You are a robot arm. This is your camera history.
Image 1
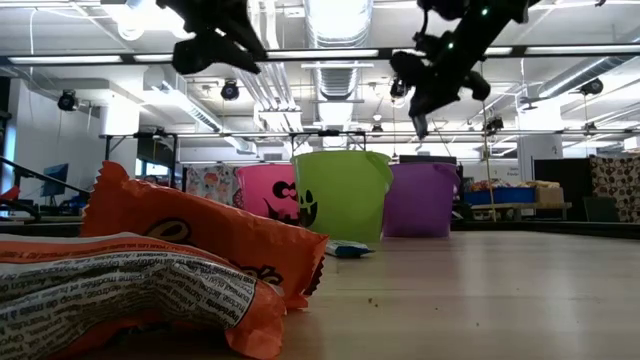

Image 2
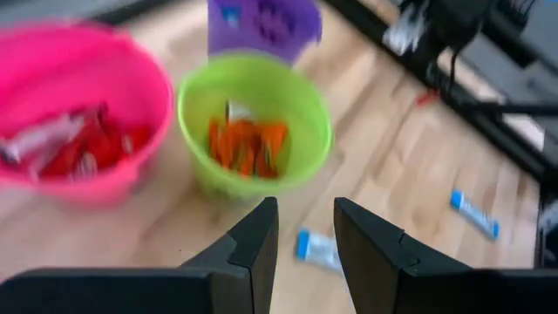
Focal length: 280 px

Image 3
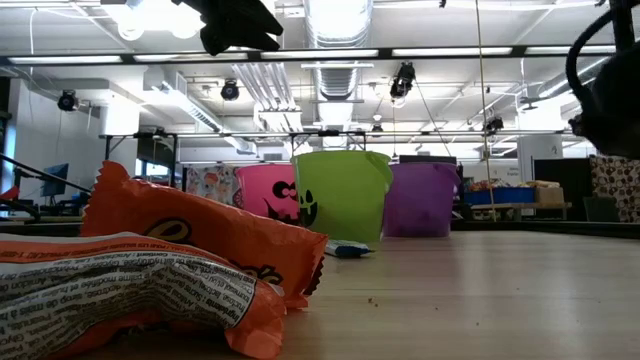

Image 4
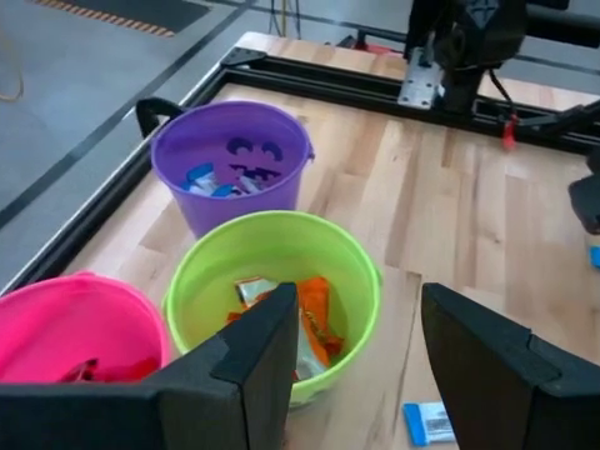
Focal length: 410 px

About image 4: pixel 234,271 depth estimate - 35.3 centimeters
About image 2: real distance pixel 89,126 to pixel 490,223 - 58.6 centimeters
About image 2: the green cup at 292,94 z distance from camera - 31.8 centimeters
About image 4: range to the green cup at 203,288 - 32.6 centimeters
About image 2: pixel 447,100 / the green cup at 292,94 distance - 41.8 centimeters
